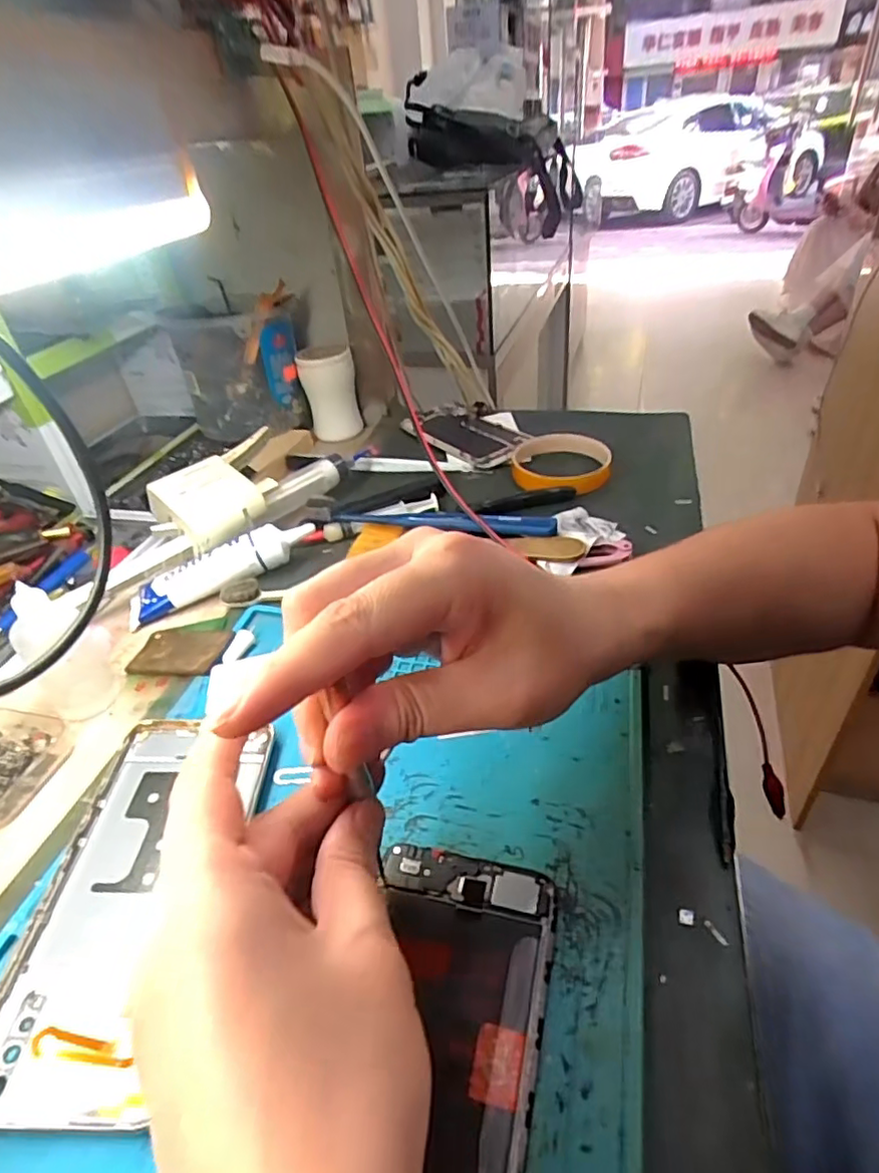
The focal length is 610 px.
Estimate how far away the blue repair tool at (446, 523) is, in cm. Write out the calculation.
Opposite edges: (336, 518), (557, 528)
Actual span parallel to the image plane ≈ 16.1 cm
Span in the image = sqrt((557 - 336)^2 + (528 - 518)^2) = 221 px
Distance = focal length * actual span / span in the image = 610 * 16.1 / 221 = 44.4 cm
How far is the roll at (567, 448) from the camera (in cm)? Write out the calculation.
Opposite edges: (510, 459), (611, 467)
Actual span parallel to the image plane ≈ 8.6 cm
Span in the image = sqrt((611 - 510)^2 + (467 - 459)^2) = 101 px
Distance = focal length * actual span / span in the image = 610 * 8.6 / 101 = 51.9 cm
